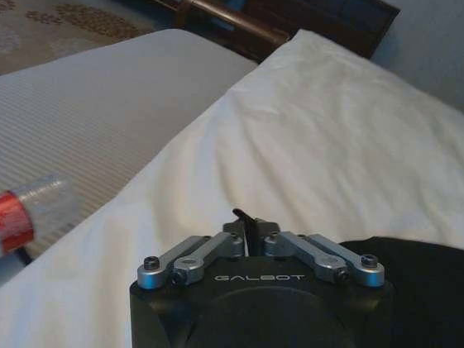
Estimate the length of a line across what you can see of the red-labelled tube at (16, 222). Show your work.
Real size ≈ 6.0 cm
Edges: (2, 192), (27, 244)
Apparent size = √((27 - 2)² + (244 - 192)²) = 58 px
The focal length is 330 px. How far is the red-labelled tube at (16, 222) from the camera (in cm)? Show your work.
Distance = focal length · real size / apparent size = 330 · 6.0 / 58 = 34.1 cm
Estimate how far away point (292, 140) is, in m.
0.447
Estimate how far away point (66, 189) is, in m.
0.385
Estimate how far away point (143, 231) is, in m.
0.232
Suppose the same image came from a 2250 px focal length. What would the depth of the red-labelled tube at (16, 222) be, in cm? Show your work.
Distance = focal length · real size / apparent size = 2250 · 6.0 / 58 = 232.8 cm
